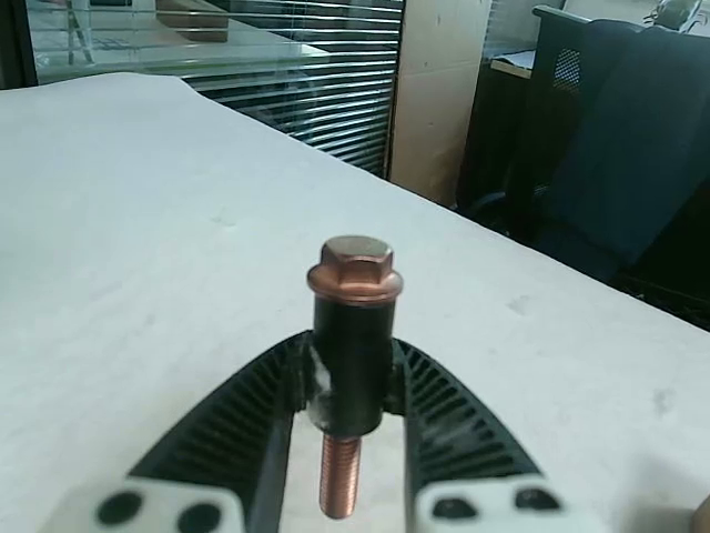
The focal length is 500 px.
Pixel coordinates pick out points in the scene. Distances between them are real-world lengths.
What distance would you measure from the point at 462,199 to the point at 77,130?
154.9cm

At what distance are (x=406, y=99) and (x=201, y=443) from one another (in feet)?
4.202

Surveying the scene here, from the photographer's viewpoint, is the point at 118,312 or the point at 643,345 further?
the point at 643,345

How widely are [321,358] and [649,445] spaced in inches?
9.93

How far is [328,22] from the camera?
1060 millimetres

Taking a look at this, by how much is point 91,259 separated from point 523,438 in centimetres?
30.1

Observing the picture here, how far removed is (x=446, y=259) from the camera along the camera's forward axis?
1.395ft

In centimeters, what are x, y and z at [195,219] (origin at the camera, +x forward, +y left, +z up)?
(41.3, 14.0, 3.9)

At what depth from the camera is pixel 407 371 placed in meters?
0.122

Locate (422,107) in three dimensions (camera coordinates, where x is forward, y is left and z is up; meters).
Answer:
(1.368, -0.153, 0.436)

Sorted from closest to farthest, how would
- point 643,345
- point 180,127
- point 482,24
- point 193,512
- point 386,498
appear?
point 193,512 → point 386,498 → point 643,345 → point 180,127 → point 482,24

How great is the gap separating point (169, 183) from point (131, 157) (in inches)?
2.60

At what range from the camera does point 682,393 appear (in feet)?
1.094

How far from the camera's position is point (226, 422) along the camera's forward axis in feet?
0.325

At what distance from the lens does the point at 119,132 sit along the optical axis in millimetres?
533

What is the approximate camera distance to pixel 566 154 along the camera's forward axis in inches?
19.20

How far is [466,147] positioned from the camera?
1.759m

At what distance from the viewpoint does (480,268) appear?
424 mm

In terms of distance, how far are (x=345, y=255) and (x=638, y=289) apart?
1.885 ft

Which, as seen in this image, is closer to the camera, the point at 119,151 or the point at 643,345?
the point at 643,345

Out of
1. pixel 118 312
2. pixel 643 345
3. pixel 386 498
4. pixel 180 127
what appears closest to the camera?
pixel 386 498

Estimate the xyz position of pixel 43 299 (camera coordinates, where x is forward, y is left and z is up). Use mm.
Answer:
(306, 196, -20)

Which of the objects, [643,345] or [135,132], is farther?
[135,132]
